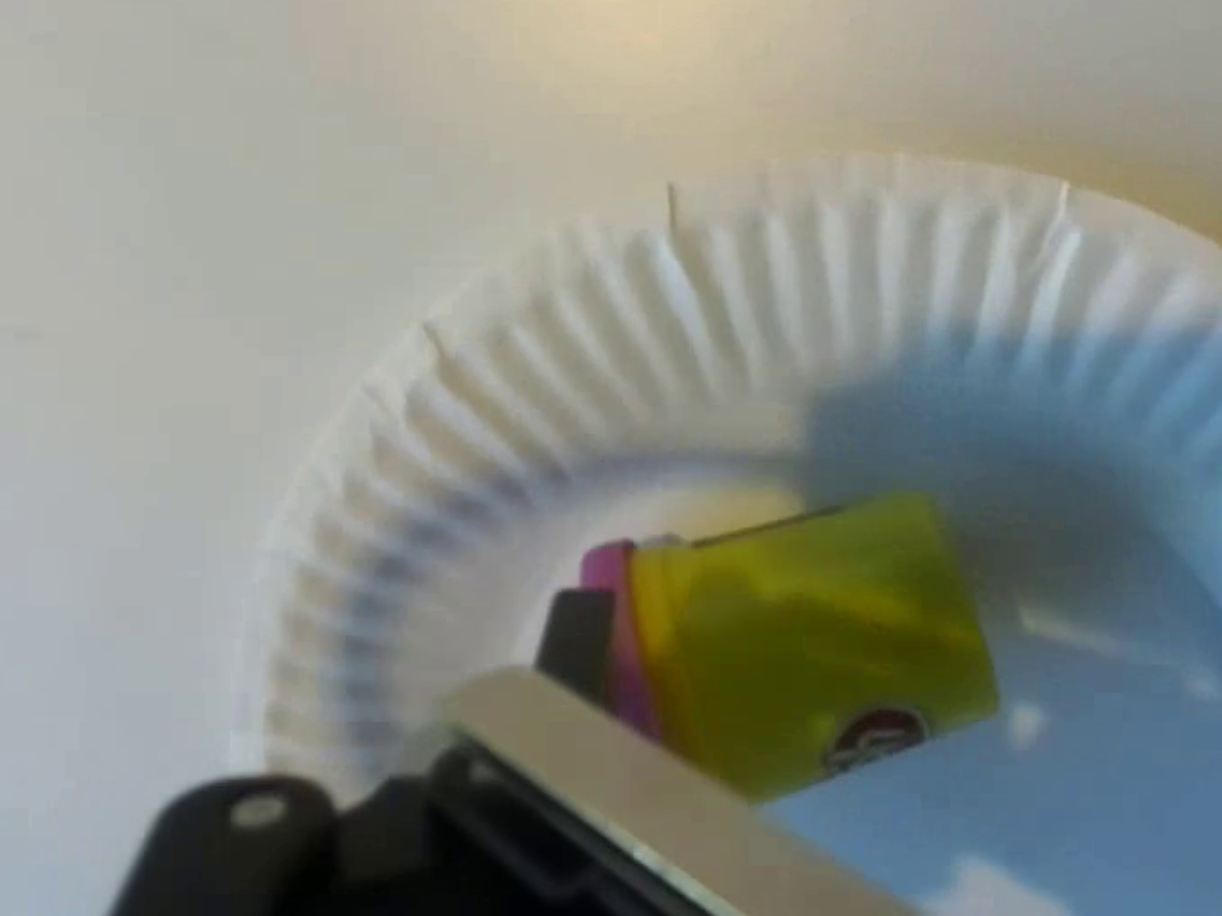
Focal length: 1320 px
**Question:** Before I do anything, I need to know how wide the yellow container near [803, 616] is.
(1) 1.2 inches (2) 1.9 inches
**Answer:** (2) 1.9 inches

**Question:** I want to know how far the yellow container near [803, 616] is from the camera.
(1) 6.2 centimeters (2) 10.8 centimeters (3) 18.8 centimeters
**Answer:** (3) 18.8 centimeters

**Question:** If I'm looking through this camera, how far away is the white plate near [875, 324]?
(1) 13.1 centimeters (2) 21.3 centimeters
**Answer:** (2) 21.3 centimeters

